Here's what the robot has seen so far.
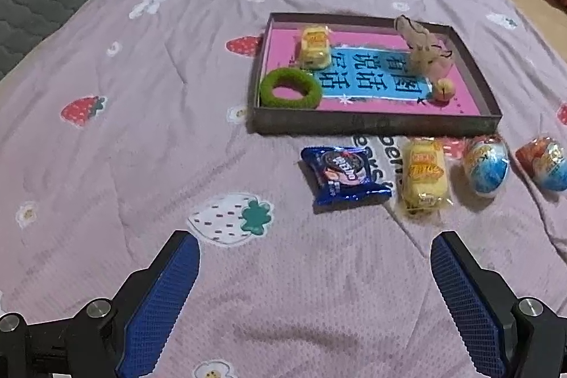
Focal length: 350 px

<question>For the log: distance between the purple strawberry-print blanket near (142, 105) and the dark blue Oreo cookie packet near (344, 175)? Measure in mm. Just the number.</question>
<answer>264</answer>
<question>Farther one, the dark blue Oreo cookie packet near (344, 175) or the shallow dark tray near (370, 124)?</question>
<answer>shallow dark tray</answer>
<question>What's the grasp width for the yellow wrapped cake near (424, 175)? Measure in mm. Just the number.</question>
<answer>45</answer>
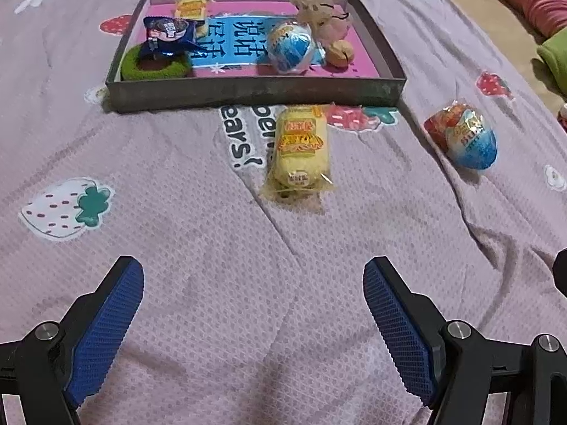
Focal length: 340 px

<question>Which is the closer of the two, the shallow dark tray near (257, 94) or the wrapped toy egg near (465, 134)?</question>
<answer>wrapped toy egg</answer>
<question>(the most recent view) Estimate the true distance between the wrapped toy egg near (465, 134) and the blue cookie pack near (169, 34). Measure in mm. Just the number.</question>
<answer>301</answer>
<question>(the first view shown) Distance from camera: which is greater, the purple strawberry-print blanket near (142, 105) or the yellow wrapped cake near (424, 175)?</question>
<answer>purple strawberry-print blanket</answer>
